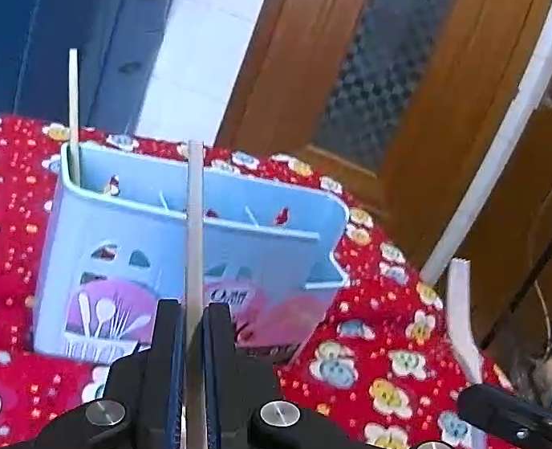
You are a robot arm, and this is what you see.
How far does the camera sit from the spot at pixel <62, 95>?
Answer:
about 109 centimeters
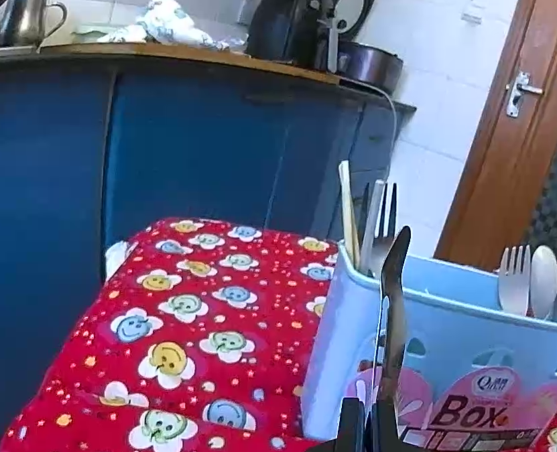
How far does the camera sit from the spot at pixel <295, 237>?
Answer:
about 53 centimeters
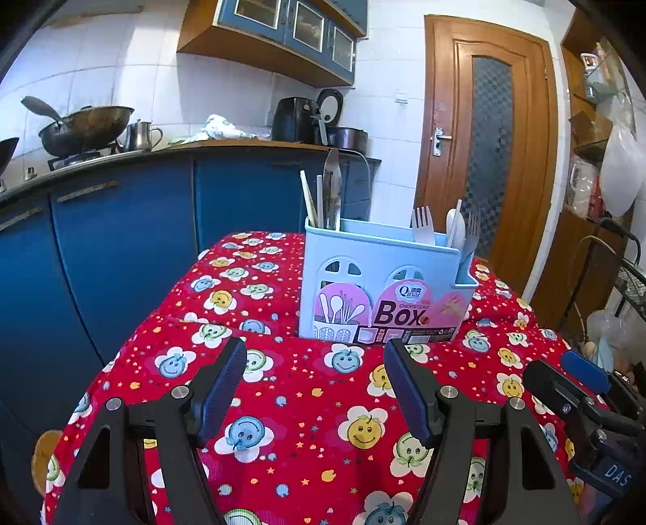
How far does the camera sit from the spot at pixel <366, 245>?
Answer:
about 21 centimeters
